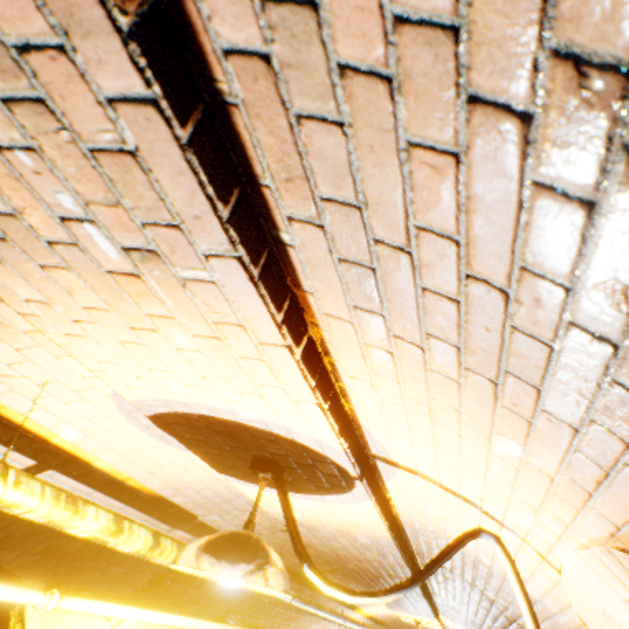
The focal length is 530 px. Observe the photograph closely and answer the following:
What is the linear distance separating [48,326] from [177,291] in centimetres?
59

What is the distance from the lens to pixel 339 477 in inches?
84.0

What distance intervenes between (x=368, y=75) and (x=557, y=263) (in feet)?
1.14

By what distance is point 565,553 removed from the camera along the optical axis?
4.48 feet

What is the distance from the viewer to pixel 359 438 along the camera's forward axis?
196cm

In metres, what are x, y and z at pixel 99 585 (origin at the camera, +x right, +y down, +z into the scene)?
(-1.57, 2.00, 3.80)

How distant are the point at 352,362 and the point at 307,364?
0.13m

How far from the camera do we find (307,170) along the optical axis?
927 millimetres

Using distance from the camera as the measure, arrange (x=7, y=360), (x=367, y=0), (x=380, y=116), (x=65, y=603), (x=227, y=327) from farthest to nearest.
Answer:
(x=7, y=360), (x=65, y=603), (x=227, y=327), (x=380, y=116), (x=367, y=0)

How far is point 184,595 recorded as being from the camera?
15.4 ft

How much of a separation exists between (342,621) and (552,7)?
7370mm

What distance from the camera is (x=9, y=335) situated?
1885 millimetres

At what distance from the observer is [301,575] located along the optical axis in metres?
5.65

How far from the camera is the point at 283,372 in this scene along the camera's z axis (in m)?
1.41

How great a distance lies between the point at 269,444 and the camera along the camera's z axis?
6.53 feet

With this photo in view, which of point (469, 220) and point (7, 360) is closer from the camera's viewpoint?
point (469, 220)

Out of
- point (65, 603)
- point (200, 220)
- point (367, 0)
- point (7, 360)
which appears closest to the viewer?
point (367, 0)

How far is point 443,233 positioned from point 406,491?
1.78 metres

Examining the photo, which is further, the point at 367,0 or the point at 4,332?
the point at 4,332

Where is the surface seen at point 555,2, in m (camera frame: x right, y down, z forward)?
(0.22, -0.28, 0.50)

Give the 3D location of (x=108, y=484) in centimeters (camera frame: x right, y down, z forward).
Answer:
(-113, 96, 294)

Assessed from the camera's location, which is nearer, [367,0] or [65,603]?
[367,0]

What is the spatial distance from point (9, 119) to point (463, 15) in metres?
0.70
